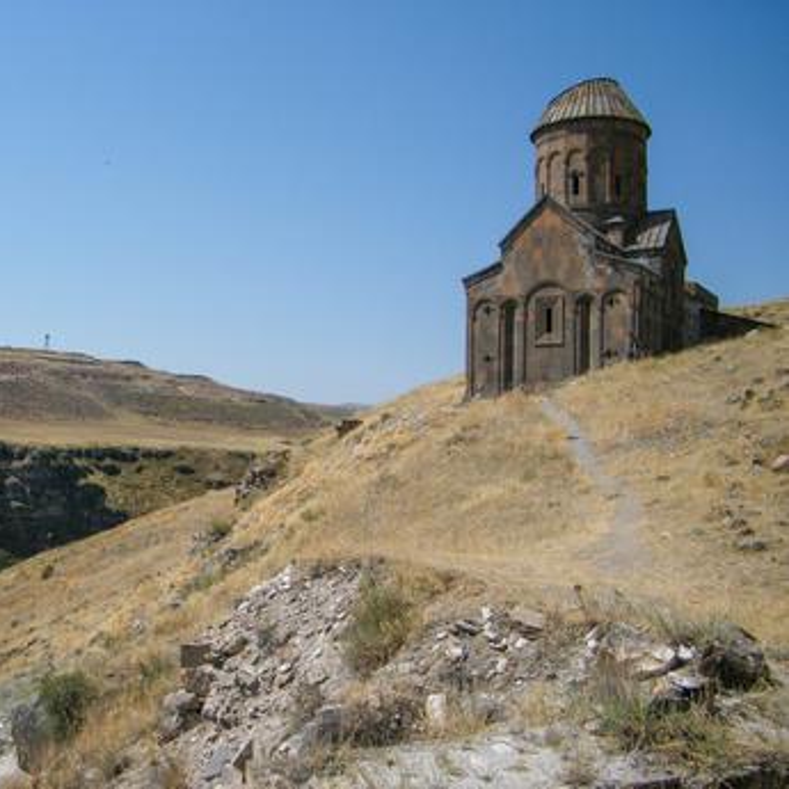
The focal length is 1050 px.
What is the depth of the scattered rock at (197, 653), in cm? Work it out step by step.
Edge pixels: (178, 654), (211, 654)
True size ≈ 37.6 cm
Size in pixels = 211 - 178 = 33 px
Depth = focal length · true size / size in pixels = 1050 · 37.6 / 33 = 1196.4 cm
